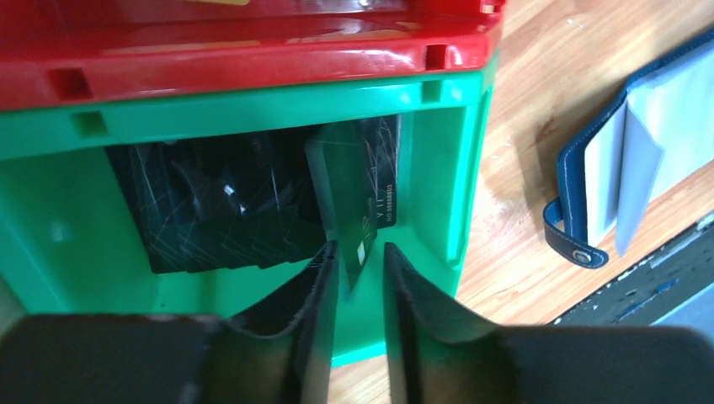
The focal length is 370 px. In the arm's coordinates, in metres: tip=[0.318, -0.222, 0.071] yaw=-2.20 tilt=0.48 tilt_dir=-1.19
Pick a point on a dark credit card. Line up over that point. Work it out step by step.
Dark credit card: pixel (357, 186)
Where the gripper would land: (349, 225)
Error right in the image ≈ 0.005 m
Error up in the image ≈ 0.017 m
Image right, in the arm's axes = (cos(yaw), sin(yaw)) = (cos(-2.20), sin(-2.20)) = (-0.589, -0.808)
Image up, in the arm's axes = (-sin(yaw), cos(yaw)) = (0.808, -0.589)
Move = error right × image right + error up × image up = 0.005 × (-0.589, -0.808) + 0.017 × (0.808, -0.589) = (0.011, -0.014) m
Goal = tip + move = (0.318, -0.222) + (0.011, -0.014) = (0.329, -0.236) m
Length of the move = √(0.011² + (-0.014)²) = 0.018 m
Lined up before the move (within 0.02 m)? 0.018 < 0.02, so yes
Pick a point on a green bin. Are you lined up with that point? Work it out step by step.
Green bin: pixel (253, 104)
Where the gripper would land: (349, 225)
Error right in the image ≈ -0.035 m
Error up in the image ≈ 0.065 m
Image right, in the arm's axes = (cos(yaw), sin(yaw)) = (cos(-2.20), sin(-2.20)) = (-0.589, -0.808)
Image up, in the arm's axes = (-sin(yaw), cos(yaw)) = (0.808, -0.589)
Move = error right × image right + error up × image up = -0.035 × (-0.589, -0.808) + 0.065 × (0.808, -0.589) = (0.073, -0.010) m
Goal = tip + move = (0.318, -0.222) + (0.073, -0.010) = (0.391, -0.232) m
Length of the move = √(0.073² + (-0.010)²) = 0.074 m
Lined up (within 0.02 m)? 0.074 ≥ 0.02, so no
